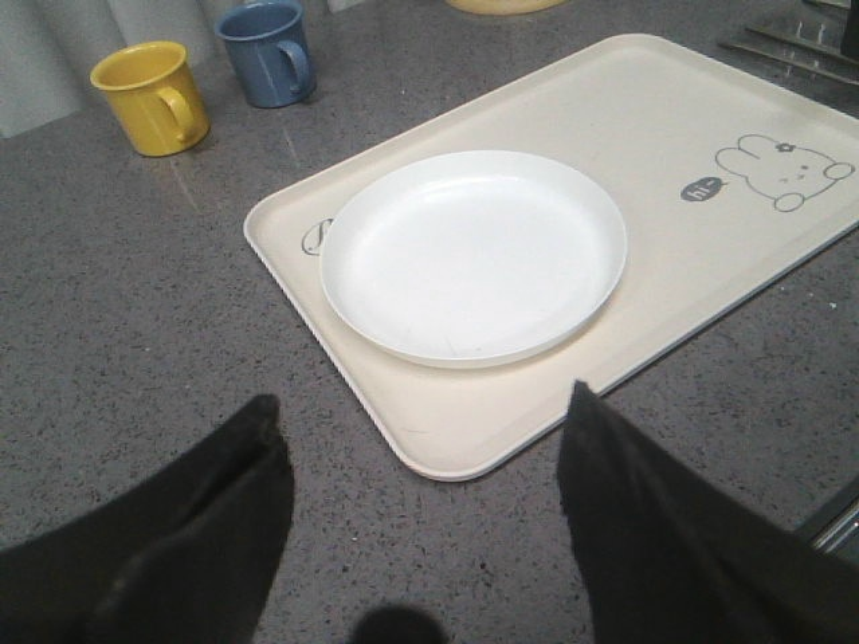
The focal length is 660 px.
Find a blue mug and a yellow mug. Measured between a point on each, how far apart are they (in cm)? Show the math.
Blue mug: pixel (261, 34), depth ≈ 57.8 cm
Yellow mug: pixel (144, 79), depth ≈ 54.8 cm
Gap in the image plane ≈ 10.2 cm
Depth gap = 57.8 - 54.8 = 3.0 cm
Straight-line distance = √(gap in the image plane² + depth gap²) = √(10.2² + 3.0²) = 10.6 cm
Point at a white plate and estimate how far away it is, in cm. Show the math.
Pixel: (470, 260)
Edges: (321, 258), (624, 258)
Size in pixels = 624 - 321 = 303 px
True size ≈ 17.9 cm
Distance = focal length · true size / size in pixels = 660 · 17.9 / 303 = 39.0 cm
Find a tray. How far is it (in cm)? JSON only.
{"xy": [729, 173], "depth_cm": 43.3}
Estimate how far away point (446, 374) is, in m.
0.352
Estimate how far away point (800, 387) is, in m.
0.320
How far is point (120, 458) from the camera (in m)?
0.347
